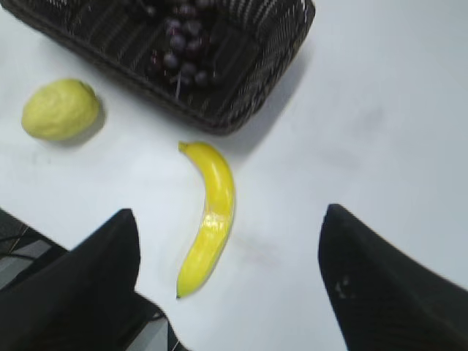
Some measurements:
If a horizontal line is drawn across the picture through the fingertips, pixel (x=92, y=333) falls below it.
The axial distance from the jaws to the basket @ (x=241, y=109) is 0.238 meters.
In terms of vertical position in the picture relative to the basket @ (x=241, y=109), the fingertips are further down.
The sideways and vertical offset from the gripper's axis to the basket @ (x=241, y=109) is 0.014 meters right and 0.024 meters down.
